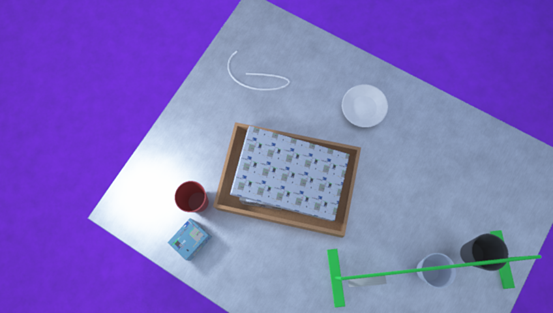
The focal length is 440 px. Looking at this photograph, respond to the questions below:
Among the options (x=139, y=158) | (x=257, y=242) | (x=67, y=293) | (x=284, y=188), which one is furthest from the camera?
(x=67, y=293)

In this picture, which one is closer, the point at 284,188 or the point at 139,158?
the point at 284,188

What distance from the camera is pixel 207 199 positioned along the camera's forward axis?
4.295ft

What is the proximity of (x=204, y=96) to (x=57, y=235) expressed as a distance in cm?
123.6

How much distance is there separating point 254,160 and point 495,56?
166.7cm

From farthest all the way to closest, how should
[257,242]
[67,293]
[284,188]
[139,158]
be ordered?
[67,293] → [139,158] → [257,242] → [284,188]

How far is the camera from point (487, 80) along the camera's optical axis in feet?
7.314

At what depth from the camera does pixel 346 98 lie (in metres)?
1.388

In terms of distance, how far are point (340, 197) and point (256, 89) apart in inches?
17.24

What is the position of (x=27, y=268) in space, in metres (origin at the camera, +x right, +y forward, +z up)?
(-1.190, 2.114, -0.537)

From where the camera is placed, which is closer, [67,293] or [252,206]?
[252,206]

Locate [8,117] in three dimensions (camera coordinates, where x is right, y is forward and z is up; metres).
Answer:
(-1.401, 2.319, 0.203)

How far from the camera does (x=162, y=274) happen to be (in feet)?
6.802

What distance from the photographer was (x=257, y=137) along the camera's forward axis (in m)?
1.215

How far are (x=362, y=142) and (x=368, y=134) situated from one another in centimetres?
3.3

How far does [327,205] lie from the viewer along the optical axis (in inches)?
47.96

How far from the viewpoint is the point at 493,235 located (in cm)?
108.3

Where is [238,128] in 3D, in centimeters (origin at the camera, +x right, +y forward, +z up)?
(-11.6, 134.3, 8.6)

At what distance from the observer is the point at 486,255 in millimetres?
1161

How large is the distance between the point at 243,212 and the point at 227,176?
13.9cm

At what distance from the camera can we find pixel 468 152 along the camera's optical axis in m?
1.341

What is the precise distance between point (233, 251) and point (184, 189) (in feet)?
0.757
